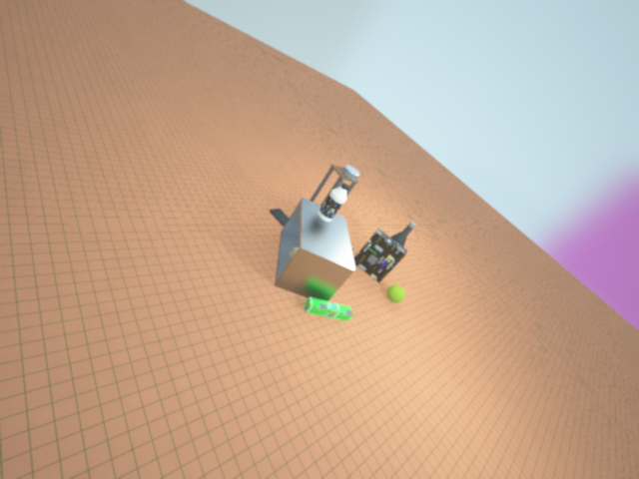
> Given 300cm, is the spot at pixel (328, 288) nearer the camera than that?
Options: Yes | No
Yes
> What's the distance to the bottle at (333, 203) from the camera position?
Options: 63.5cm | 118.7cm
118.7cm
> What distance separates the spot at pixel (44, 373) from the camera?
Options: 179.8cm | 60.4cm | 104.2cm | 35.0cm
60.4cm
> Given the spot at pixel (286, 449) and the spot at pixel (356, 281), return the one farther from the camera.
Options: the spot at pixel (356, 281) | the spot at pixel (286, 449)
the spot at pixel (356, 281)
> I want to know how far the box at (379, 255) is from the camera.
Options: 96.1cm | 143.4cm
143.4cm
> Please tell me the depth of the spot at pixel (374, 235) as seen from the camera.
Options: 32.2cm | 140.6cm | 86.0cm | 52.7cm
140.6cm
